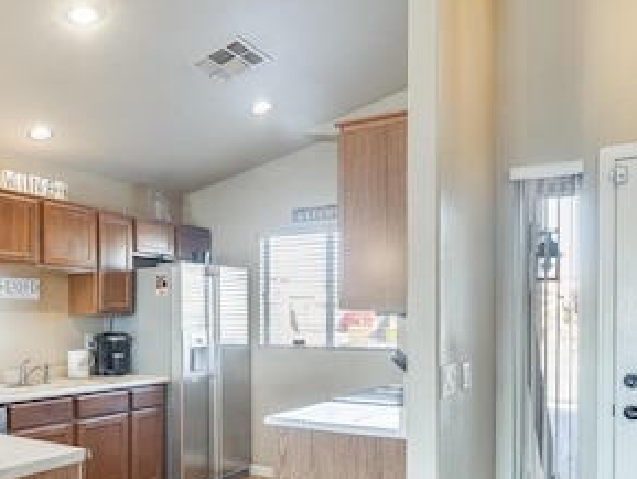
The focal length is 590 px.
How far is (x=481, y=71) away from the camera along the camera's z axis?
3125mm

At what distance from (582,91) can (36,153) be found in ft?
11.4

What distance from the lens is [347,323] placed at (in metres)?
5.00

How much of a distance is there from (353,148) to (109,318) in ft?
9.61

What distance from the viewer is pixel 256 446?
5.10 m

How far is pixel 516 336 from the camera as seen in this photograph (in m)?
3.16

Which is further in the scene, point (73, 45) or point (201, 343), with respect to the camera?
point (201, 343)

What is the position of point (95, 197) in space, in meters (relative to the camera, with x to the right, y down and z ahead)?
(-1.89, -0.34, 4.81)

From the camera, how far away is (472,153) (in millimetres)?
2907

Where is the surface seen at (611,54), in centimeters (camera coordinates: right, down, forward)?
(134, -84, 321)

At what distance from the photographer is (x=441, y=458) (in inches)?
89.3

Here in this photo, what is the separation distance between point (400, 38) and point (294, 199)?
1810 millimetres

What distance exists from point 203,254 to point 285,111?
1630mm

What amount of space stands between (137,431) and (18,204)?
1.84m

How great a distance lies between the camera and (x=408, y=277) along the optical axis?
2.36 m

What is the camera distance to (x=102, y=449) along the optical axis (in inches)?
149

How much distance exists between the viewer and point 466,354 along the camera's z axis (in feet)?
8.75

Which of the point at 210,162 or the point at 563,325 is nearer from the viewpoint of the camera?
the point at 563,325

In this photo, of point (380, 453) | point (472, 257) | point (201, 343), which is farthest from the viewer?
point (201, 343)

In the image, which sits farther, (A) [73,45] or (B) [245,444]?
(B) [245,444]

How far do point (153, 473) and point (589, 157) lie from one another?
351 cm

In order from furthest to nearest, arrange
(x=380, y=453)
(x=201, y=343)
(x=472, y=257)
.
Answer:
1. (x=201, y=343)
2. (x=472, y=257)
3. (x=380, y=453)

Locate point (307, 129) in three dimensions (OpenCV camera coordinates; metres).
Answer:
(-0.13, -0.83, 4.86)
